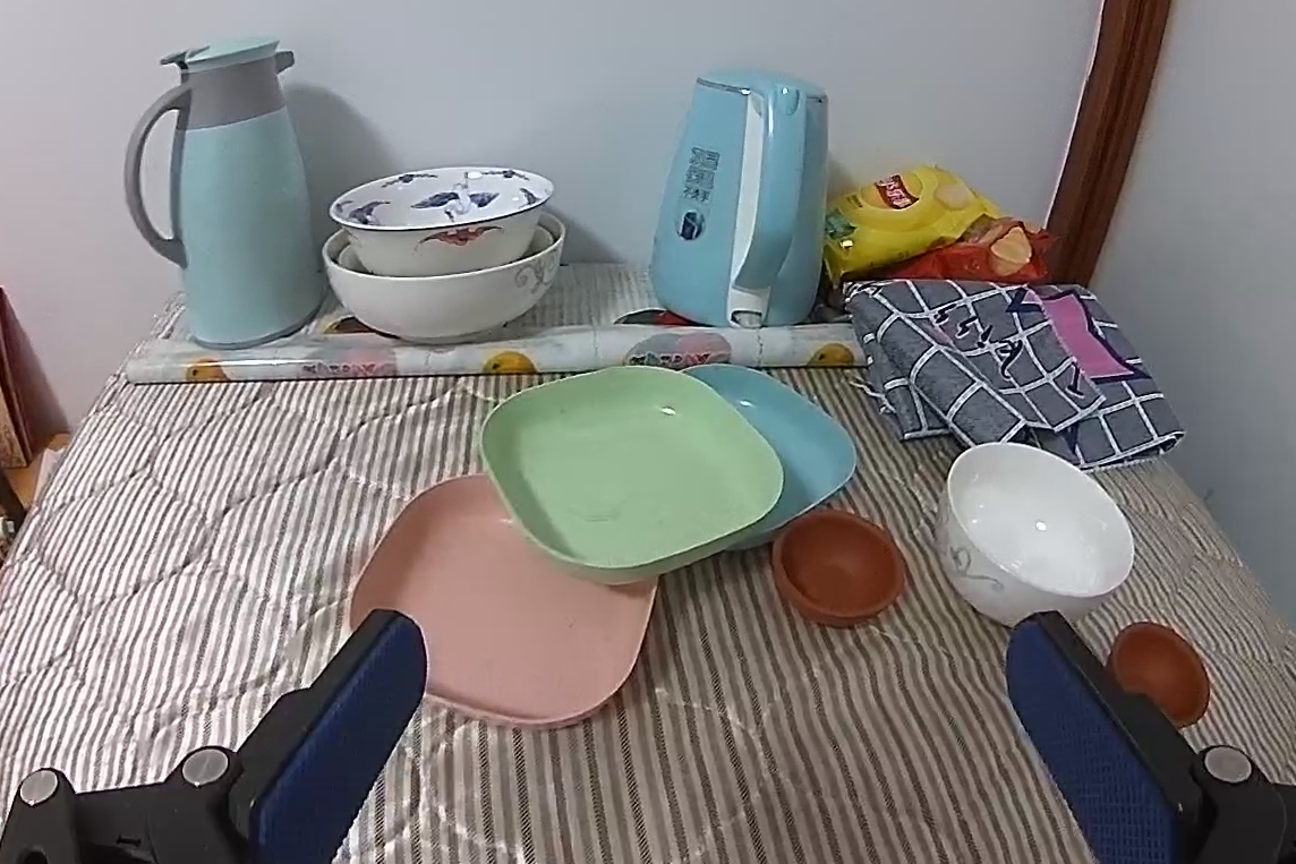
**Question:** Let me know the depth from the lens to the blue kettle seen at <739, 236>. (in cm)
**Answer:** Somewhere near 51.2 centimetres.

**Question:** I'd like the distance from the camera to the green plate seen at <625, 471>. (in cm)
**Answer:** Estimated at 37.9 centimetres.

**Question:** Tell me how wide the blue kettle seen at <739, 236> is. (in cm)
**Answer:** Probably around 13.0 centimetres.

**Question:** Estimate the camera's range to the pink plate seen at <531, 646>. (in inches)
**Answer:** About 12.4 inches.

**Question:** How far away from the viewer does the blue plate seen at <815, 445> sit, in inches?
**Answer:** Around 17.7 inches.

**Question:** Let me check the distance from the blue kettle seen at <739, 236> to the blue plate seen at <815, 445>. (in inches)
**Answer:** That's roughly 6.8 inches.

